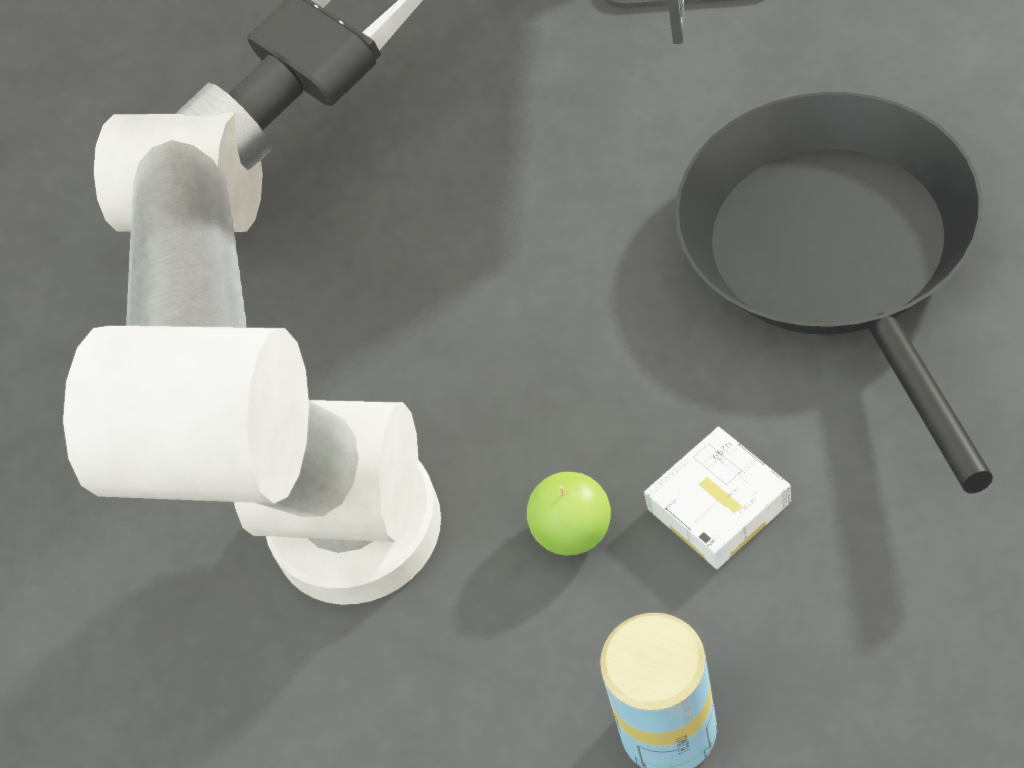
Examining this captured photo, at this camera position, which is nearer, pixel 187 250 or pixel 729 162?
pixel 187 250

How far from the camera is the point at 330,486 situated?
42.96 inches

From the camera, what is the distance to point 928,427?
3.804ft

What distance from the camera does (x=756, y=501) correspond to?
46.52 inches

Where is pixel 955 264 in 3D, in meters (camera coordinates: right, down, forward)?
(0.340, -0.091, 1.250)

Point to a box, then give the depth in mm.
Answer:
(718, 497), 1189 mm

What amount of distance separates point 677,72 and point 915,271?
1.004ft

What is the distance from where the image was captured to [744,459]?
1.20 metres

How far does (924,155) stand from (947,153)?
0.079ft

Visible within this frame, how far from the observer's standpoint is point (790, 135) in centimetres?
137.8

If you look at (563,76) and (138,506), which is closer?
(138,506)

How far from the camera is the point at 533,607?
119.5 cm

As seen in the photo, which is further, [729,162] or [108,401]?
[729,162]

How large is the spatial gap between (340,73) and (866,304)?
0.47 m

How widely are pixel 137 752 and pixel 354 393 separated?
330mm

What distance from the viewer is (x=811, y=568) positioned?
1.18 meters

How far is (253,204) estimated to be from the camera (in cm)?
139.0

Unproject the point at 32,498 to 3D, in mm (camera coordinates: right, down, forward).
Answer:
(-389, 93, 1324)

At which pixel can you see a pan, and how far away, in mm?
(838, 229), 1333 mm
